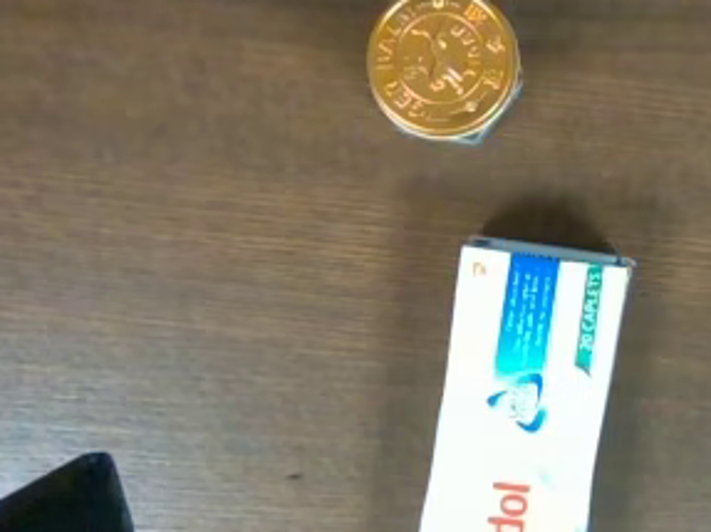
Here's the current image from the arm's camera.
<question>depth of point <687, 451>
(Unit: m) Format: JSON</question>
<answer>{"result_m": 0.252}</answer>
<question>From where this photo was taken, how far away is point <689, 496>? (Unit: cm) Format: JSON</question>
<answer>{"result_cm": 25.4}</answer>
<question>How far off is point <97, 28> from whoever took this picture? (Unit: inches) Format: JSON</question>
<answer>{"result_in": 10.8}</answer>
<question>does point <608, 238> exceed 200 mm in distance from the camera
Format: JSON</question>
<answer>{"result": true}</answer>
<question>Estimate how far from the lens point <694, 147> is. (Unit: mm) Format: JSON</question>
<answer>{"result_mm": 242}</answer>
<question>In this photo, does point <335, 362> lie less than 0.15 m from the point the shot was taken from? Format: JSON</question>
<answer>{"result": false}</answer>
